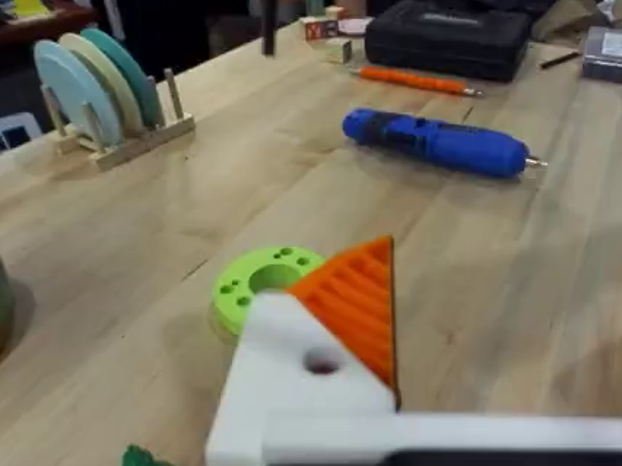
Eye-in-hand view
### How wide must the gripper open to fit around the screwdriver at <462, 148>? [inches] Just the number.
1.7

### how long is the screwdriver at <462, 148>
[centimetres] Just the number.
22.7

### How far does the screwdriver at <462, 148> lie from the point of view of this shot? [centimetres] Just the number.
54.4

